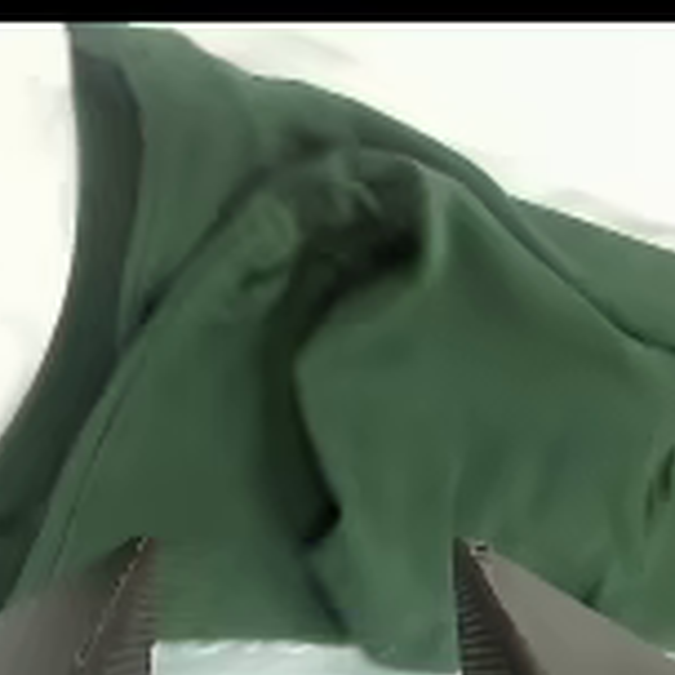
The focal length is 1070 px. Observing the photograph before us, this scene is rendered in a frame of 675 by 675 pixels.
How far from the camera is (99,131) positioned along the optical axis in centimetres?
28.4

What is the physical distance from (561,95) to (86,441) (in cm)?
19.8

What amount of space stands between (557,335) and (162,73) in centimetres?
15.4

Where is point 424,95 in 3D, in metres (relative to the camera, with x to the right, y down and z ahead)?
(0.027, -0.075, 0.338)

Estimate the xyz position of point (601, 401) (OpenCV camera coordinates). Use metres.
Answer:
(0.091, 0.022, 0.367)

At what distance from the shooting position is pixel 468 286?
0.340m

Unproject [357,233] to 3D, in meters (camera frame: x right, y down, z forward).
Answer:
(0.006, -0.031, 0.325)

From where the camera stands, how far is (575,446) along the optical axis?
366 mm

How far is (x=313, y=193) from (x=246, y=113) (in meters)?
0.030

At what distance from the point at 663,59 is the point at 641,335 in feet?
0.326

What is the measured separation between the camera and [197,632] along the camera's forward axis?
322 millimetres

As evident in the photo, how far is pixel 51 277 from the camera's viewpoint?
0.933 ft

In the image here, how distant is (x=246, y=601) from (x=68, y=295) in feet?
0.361

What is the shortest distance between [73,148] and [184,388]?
0.237 feet

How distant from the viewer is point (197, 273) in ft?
0.990

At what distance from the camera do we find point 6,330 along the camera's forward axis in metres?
0.280

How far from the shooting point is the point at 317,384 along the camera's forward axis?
1.048 feet

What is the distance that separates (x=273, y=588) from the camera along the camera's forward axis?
1.081 ft
